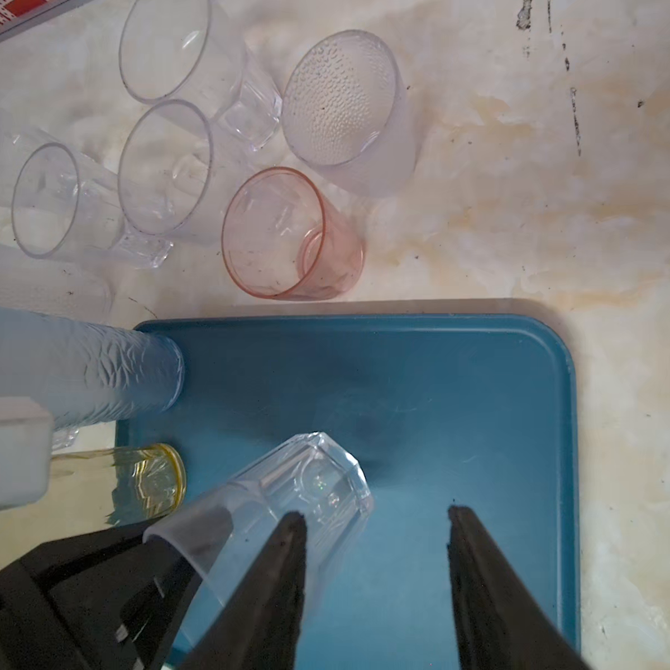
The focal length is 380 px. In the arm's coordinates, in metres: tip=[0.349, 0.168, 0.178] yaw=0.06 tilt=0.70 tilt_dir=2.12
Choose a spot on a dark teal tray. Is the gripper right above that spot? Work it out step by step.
Dark teal tray: pixel (442, 396)
Spot straight below the gripper: (466, 448)
Gap right in the picture ≈ -0.015 m
Gap up in the picture ≈ 0.031 m
Picture right, in the arm's axes = (cos(yaw), sin(yaw)) = (cos(0.06), sin(0.06)) = (0.998, 0.060)
Picture up, in the arm's axes = (-sin(yaw), cos(yaw)) = (-0.060, 0.998)
Move = gap right × picture right + gap up × picture up = -0.015 × (0.998, 0.060) + 0.031 × (-0.060, 0.998) = (-0.017, 0.030) m
Target = tip + move = (0.349, 0.168) + (-0.017, 0.030) = (0.332, 0.198) m
Distance to move = √((-0.017)² + 0.030²) = 0.034 m
Lined up (within 0.02 m)? 0.034 ≥ 0.02, so no
